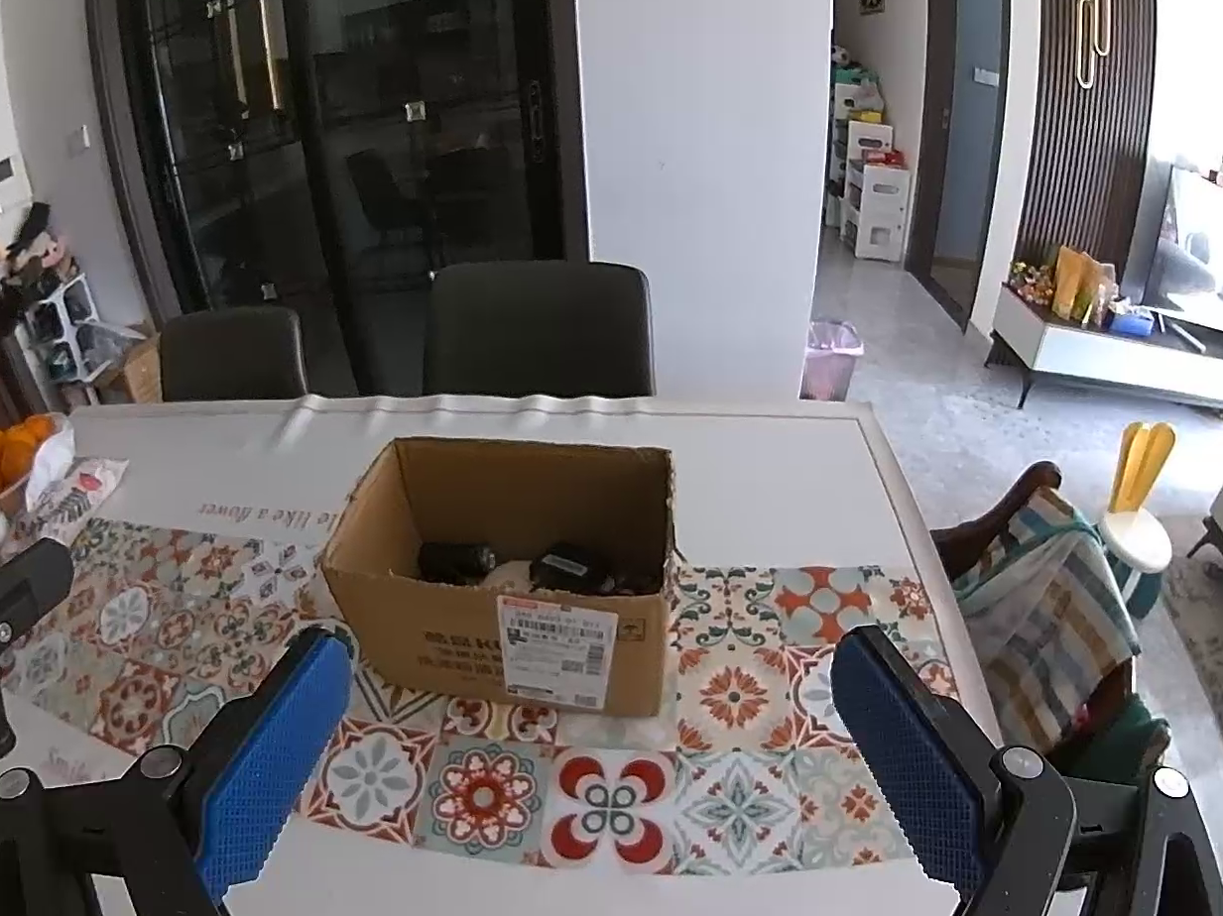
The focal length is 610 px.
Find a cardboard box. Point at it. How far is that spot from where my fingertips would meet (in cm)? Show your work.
Where the fingertips would meet: pixel (595, 631), depth: about 12.9 cm
Cardboard box: pixel (518, 498), depth: about 50.5 cm
Ahead = object depth - fingertip depth = 50.5 - 12.9 = 37.6 cm
Right of the fingertips: about -6.1 cm
Down from the fingertips: about -0.7 cm
Total distance = sqrt(ahead^2 + right^2 + down^2) = sqrt(37.6^2 + (-6.1)^2 + (-0.7)^2) = 38.1 cm
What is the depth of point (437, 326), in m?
0.976
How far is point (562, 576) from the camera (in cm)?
47.9
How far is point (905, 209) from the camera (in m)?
3.119
